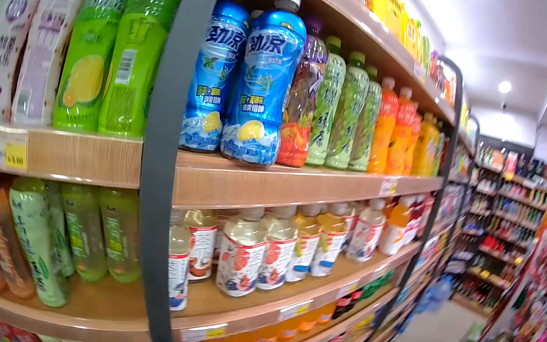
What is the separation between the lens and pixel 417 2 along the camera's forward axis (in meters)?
0.977

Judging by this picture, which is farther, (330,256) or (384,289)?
(384,289)

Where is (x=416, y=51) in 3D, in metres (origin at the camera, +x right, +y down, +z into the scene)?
(0.336, -0.277, 0.407)

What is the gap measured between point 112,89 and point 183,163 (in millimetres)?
105

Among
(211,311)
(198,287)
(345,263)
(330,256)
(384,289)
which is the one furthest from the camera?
(384,289)

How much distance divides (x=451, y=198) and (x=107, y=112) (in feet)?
4.859

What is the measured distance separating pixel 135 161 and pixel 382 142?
447mm

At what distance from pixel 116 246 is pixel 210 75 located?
0.274 m

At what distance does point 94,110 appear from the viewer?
17.1 centimetres

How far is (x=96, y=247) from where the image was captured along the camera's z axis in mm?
258

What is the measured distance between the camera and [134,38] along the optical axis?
0.153m

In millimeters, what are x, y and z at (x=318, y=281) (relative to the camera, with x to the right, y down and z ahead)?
(101, 248, 468)

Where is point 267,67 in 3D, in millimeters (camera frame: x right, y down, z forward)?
(-7, -106, 218)

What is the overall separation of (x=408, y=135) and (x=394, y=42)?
23.4 centimetres

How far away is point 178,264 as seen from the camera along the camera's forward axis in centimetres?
25.7

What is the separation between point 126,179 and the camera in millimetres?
169

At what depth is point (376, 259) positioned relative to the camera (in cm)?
58.2

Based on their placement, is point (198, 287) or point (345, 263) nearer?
point (198, 287)

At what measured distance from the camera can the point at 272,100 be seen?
0.749 ft

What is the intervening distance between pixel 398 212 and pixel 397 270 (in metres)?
0.429

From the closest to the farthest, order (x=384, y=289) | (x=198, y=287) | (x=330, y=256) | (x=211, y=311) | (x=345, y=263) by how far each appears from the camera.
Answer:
1. (x=211, y=311)
2. (x=198, y=287)
3. (x=330, y=256)
4. (x=345, y=263)
5. (x=384, y=289)

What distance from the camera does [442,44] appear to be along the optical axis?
1.302 metres
